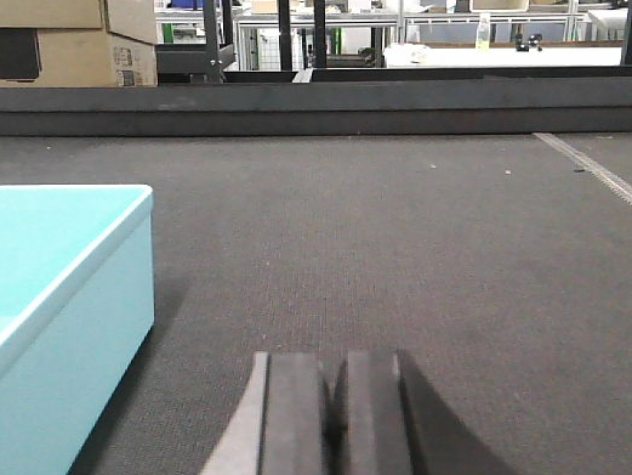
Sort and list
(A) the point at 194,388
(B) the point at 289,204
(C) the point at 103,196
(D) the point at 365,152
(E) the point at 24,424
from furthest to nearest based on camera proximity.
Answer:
(D) the point at 365,152, (B) the point at 289,204, (C) the point at 103,196, (A) the point at 194,388, (E) the point at 24,424

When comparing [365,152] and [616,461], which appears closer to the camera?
[616,461]

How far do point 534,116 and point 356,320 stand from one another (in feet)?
2.045

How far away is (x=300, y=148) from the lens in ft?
2.874

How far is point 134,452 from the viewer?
32.1cm

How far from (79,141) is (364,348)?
702 millimetres

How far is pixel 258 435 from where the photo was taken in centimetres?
8.9

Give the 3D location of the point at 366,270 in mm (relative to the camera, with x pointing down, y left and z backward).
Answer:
(28, -43, -509)

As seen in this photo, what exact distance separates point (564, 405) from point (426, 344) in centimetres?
9.4

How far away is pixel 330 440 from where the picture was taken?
8.9 centimetres

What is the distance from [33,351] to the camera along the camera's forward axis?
261mm

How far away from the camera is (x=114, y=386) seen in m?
0.366

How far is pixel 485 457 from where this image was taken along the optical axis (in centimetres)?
8.3

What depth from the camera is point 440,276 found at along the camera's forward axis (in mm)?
494

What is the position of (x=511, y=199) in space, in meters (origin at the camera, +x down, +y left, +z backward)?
(-0.041, -0.215, -0.656)

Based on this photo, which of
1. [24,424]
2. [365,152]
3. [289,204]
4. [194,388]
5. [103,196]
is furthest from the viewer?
[365,152]

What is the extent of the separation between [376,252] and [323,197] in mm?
159

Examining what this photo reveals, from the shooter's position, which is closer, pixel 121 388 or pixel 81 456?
pixel 81 456

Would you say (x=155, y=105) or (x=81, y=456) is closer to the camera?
(x=81, y=456)

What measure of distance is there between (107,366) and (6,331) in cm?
11.6

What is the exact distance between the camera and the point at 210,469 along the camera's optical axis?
0.084 metres

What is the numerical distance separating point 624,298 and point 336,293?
0.218m

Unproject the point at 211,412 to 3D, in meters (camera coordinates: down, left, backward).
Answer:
(0.100, 0.060, -0.347)
